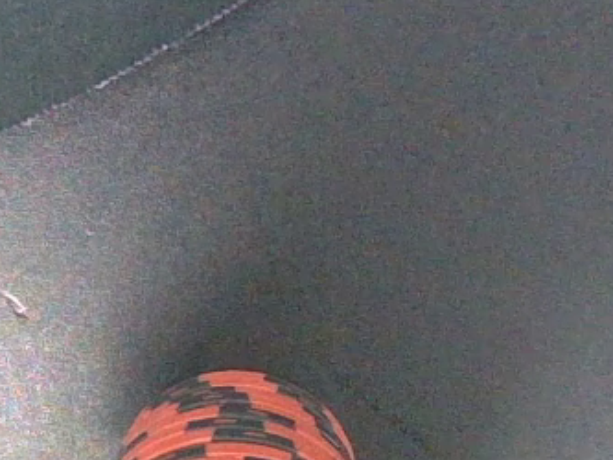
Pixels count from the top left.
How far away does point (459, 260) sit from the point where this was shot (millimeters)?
roughly 114 millimeters
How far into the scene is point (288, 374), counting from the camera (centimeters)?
roughly 11.5 centimeters
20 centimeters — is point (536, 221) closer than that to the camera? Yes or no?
yes
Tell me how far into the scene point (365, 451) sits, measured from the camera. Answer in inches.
roughly 4.6 inches
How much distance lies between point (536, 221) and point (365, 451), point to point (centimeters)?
roughly 4.4 centimeters
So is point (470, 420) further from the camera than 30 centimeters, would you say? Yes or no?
no
